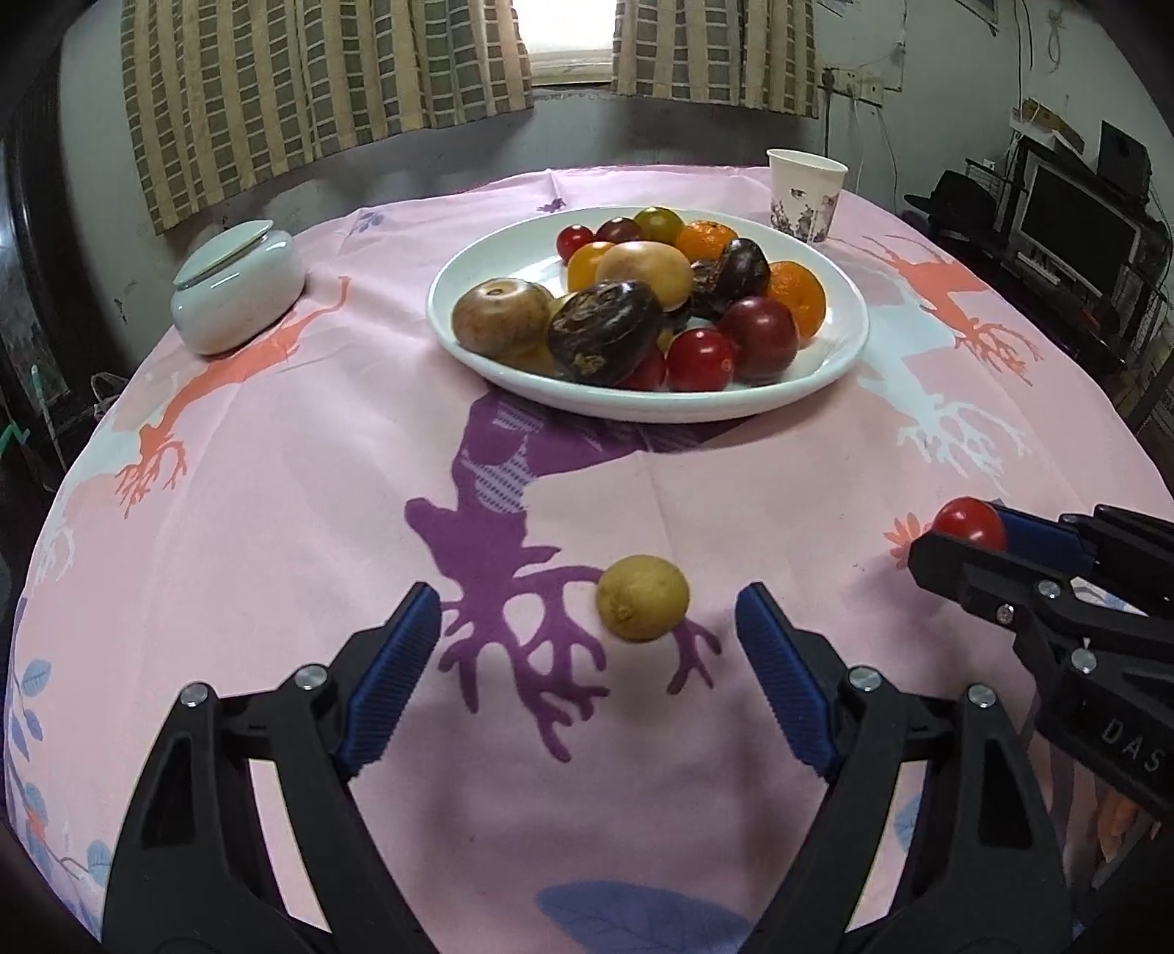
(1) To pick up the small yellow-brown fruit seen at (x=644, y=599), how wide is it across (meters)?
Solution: 0.03m
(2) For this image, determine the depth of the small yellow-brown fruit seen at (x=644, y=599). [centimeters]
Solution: 12cm
